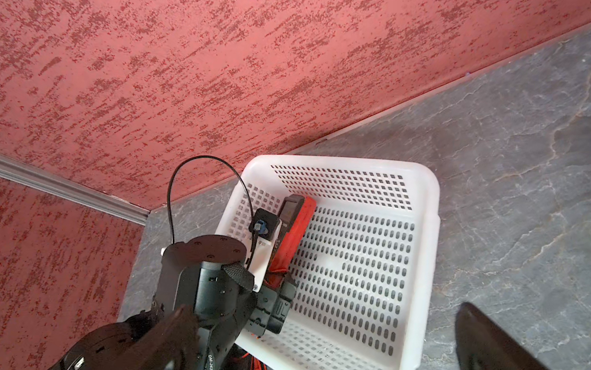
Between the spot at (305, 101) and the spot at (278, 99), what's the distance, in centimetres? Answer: approximately 5.3 centimetres
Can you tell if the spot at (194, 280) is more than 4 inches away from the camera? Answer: yes
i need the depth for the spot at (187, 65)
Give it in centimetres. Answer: approximately 45.9 centimetres
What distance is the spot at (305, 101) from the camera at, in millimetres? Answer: approximately 525 millimetres
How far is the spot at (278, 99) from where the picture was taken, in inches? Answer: approximately 20.5 inches
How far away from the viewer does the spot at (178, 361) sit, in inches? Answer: approximately 3.7 inches
